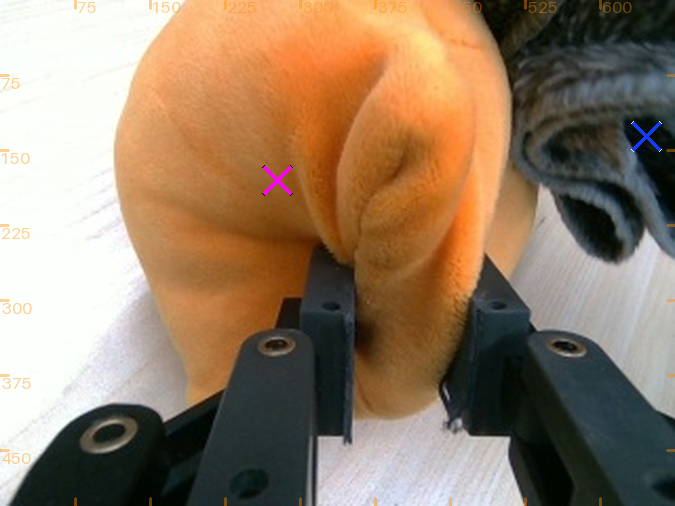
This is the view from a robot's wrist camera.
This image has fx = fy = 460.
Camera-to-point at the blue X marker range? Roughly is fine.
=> 12 cm.
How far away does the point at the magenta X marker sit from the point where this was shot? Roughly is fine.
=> 8 cm.
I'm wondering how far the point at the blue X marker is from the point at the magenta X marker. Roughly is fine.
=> 10 cm.
